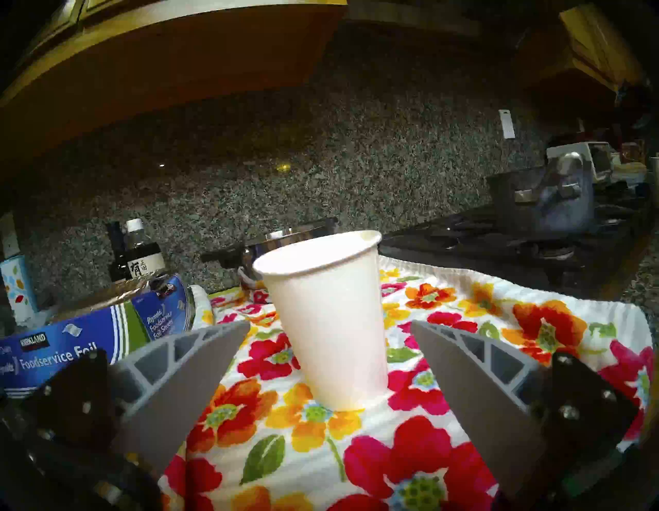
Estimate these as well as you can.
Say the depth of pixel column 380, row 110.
67.5 cm
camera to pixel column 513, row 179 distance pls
30.5 cm
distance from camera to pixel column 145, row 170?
51.5 cm
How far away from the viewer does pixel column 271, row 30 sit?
38.0 cm
